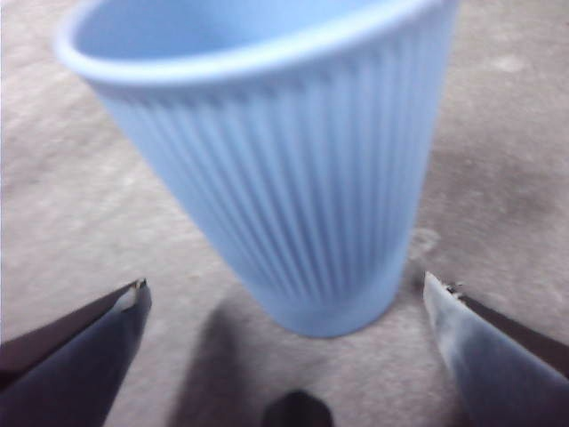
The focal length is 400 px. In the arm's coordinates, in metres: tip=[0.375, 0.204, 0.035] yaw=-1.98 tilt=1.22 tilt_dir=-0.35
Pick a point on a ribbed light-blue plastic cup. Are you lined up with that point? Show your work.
Ribbed light-blue plastic cup: at (281, 115)
Spot straight below the gripper: (298, 319)
Gap right in the picture ≈ 0.011 m (as if seen from straight overhead; perspective puts the point's pixel left of the landing spot)
Gap up in the picture ≈ -0.028 m (as if seen from straight overhead; perspective puts the point's pixel above the landing spot)
Picture right, in the arm's axes = (cos(yaw), sin(yaw)) = (cos(-1.98), sin(-1.98)) = (-0.398, -0.917)
Picture up, in the arm's axes = (-sin(yaw), cos(yaw)) = (0.917, -0.398)
Move = gap right × picture right + gap up × picture up = 0.011 × (-0.398, -0.917) + (-0.028) × (0.917, -0.398) = (-0.030, 0.001) m
Goal = tip + move = (0.375, 0.204) + (-0.030, 0.001) = (0.345, 0.205) m
Distance to move = √((-0.030)² + 0.001²) = 0.030 m
Lined up (within 0.02 m)? 0.030 ≥ 0.02, so no
